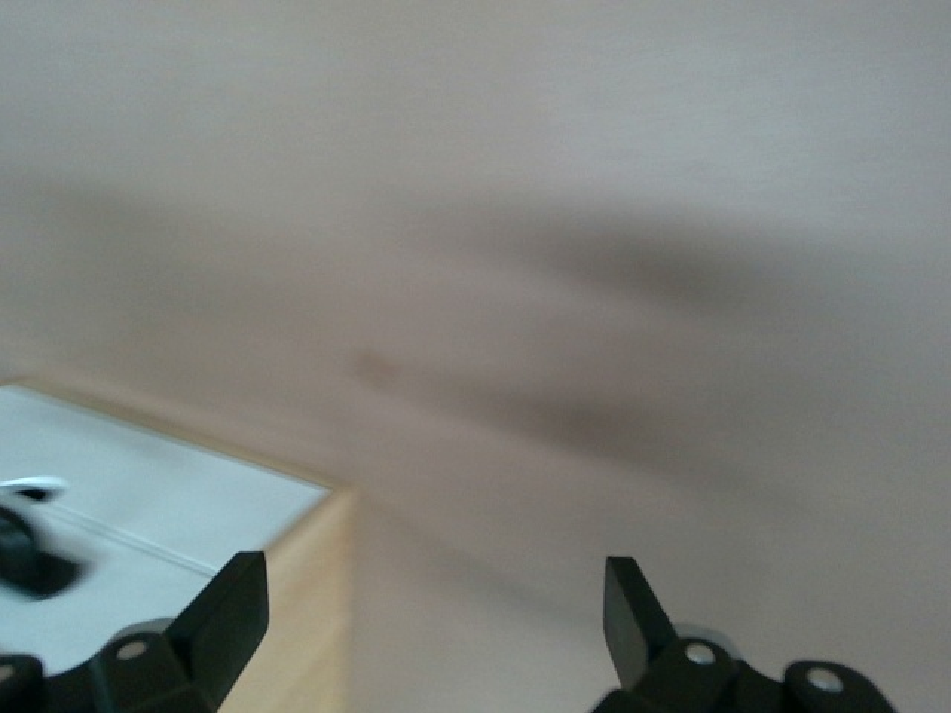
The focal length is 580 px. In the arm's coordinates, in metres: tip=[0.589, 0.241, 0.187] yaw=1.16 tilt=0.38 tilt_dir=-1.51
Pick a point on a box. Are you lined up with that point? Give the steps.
Box: pixel (321, 594)
Going straight down, the gripper lands at: (564, 376)
Gap right in the picture ≈ -0.162 m
Gap up in the picture ≈ -0.170 m
Picture right, in the arm's axes = (cos(yaw), sin(yaw)) = (cos(1.16), sin(1.16)) = (0.399, 0.917)
Picture up, in the arm's axes = (-sin(yaw), cos(yaw)) = (-0.917, 0.399)
Move = gap right × picture right + gap up × picture up = -0.162 × (0.399, 0.917) + (-0.170) × (-0.917, 0.399) = (0.091, -0.216) m
Goal = tip + move = (0.589, 0.241) + (0.091, -0.216) = (0.680, 0.025) m
Distance to move = √(0.091² + (-0.216)²) = 0.234 m
Lined up (within 0.02 m)? 0.234 ≥ 0.02, so no
